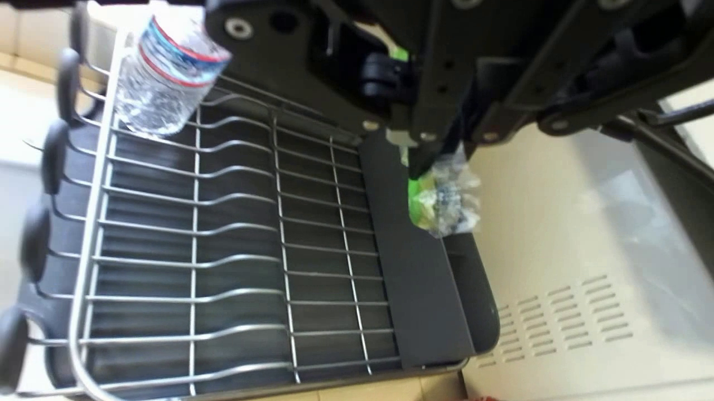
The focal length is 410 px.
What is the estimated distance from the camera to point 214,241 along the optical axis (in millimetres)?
368

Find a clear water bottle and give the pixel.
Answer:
(167, 83)

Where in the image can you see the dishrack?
[279,239]
